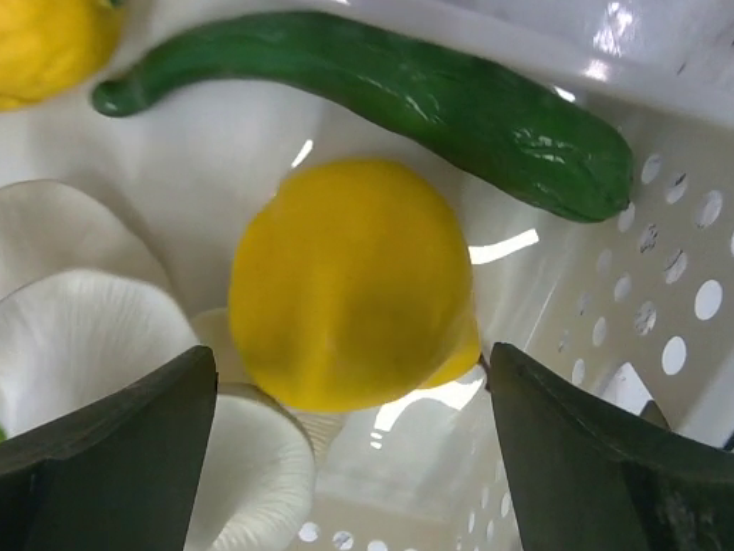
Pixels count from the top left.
Tell me the distance from the viewpoint to the green cucumber at <399, 83>. [centimeters] A rough figure will do. Leave out the unit.
14
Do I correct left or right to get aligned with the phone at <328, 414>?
No phone in view.
Sideways move to line up with the tray at <669, 296>, please. [centimeters] A rough figure will do.
right: 7
